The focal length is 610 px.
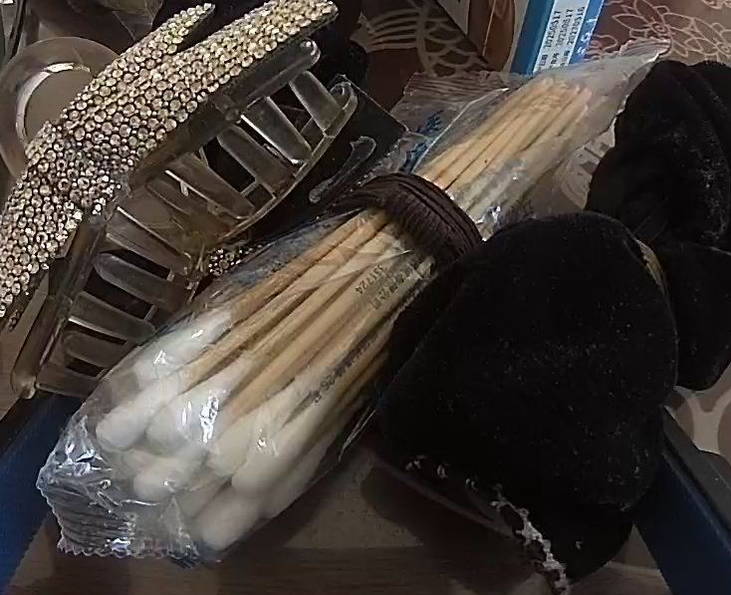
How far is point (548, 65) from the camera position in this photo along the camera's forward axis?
0.151 metres

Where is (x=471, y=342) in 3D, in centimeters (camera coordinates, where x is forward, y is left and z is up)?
(8.3, -1.4, -0.6)

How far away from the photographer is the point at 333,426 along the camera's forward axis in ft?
0.303

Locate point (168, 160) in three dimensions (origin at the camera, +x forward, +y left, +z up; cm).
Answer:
(9.0, 3.1, 2.1)

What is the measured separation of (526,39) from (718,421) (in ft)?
0.344

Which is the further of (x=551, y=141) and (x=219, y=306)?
(x=551, y=141)

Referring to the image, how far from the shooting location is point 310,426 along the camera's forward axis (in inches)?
3.52

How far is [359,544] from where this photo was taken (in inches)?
4.26

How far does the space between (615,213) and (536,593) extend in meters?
0.074

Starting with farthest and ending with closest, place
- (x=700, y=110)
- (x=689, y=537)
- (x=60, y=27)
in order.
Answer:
(x=60, y=27)
(x=700, y=110)
(x=689, y=537)

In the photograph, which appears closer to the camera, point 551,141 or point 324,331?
point 324,331

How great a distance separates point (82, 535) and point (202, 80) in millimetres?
73

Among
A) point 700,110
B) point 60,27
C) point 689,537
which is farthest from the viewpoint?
point 60,27

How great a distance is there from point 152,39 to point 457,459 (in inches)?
3.22

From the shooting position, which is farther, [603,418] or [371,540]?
[371,540]

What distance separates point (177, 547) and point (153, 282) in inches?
1.79

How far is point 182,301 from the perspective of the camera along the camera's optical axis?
10.8 centimetres

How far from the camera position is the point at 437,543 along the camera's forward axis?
10.9cm

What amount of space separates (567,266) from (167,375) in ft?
0.199

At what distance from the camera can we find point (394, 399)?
0.278ft

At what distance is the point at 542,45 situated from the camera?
14.3 cm

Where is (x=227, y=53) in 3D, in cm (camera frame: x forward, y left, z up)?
(8.5, 2.1, 3.6)

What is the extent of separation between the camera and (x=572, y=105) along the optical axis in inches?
4.85
